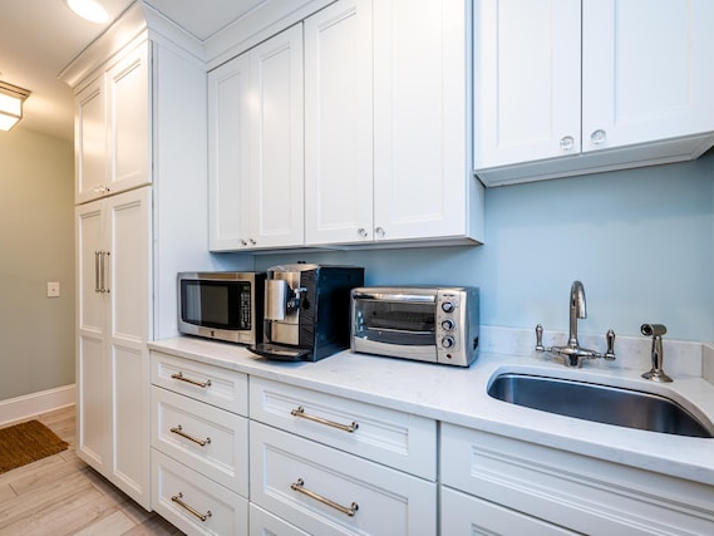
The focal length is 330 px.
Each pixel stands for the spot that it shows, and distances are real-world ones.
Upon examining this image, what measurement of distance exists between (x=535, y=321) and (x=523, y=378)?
0.82ft

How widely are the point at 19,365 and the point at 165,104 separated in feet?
8.78

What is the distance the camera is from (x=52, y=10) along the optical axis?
1499mm

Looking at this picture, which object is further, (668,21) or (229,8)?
(229,8)

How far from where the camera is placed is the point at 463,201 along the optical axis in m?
1.14

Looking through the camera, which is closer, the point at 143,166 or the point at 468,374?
the point at 468,374

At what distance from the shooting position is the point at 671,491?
24.7 inches

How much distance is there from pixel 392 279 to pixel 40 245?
10.4 feet

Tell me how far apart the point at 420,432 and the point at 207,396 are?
920 millimetres

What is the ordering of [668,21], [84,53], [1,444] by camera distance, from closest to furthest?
[668,21] < [84,53] < [1,444]

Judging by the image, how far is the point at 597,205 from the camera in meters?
1.22

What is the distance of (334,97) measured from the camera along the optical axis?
55.0 inches

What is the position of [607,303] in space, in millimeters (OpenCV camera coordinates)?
(894, 125, 1203)

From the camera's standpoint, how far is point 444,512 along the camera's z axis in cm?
83

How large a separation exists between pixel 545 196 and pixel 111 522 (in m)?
2.47

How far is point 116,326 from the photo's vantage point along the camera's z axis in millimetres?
1738

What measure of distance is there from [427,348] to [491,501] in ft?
1.62

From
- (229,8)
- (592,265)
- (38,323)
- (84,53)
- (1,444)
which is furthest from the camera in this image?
(38,323)

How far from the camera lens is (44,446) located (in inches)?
88.1

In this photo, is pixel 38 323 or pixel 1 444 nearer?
pixel 1 444

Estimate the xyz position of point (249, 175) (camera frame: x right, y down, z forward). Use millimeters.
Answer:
(-555, -477, 1673)

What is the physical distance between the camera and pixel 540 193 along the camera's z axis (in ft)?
4.32

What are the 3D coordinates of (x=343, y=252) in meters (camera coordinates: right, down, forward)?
(-0.08, -0.08, 1.76)
